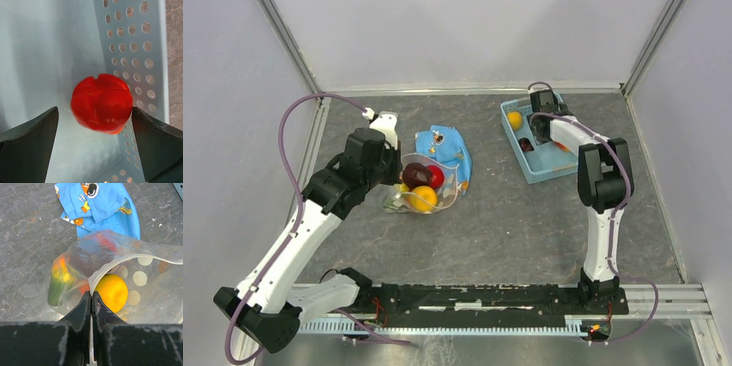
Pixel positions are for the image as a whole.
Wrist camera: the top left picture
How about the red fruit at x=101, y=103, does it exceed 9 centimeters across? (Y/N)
N
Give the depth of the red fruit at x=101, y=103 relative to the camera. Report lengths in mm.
136 millimeters
